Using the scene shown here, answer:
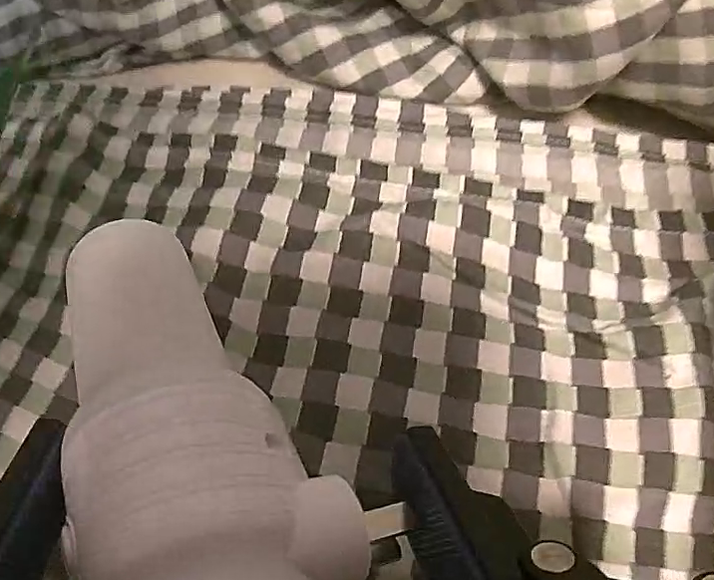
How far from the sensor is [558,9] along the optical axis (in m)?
0.182

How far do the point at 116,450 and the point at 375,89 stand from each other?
0.191m

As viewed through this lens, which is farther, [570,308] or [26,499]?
[570,308]

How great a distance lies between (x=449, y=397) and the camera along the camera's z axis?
16.2 centimetres

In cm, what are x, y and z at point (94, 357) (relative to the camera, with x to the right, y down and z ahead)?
(-4.9, 1.3, 10.8)

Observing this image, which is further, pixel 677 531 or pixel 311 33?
pixel 311 33

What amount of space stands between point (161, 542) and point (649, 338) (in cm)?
14.5

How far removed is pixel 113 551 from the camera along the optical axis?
7.9 cm

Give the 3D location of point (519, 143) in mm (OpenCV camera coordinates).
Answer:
(61, -53, 217)

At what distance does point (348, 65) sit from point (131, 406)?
0.188 metres

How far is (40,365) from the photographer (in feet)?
0.556

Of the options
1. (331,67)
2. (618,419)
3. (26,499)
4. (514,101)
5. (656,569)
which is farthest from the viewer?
(331,67)

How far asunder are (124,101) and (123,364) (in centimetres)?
18.1

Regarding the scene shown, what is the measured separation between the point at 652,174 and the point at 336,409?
0.459 feet

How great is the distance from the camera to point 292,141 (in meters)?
0.225

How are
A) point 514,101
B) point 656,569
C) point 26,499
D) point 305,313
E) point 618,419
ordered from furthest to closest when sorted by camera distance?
point 514,101, point 305,313, point 618,419, point 656,569, point 26,499

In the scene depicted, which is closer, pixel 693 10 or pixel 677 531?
pixel 677 531

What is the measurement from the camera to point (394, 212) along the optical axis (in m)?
0.202

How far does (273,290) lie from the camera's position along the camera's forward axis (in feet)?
0.606

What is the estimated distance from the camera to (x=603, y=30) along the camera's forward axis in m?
0.177

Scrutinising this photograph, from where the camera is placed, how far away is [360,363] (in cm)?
16.9

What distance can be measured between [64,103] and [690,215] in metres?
0.262

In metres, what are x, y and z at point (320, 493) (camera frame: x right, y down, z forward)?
(-0.005, 0.031, 0.092)
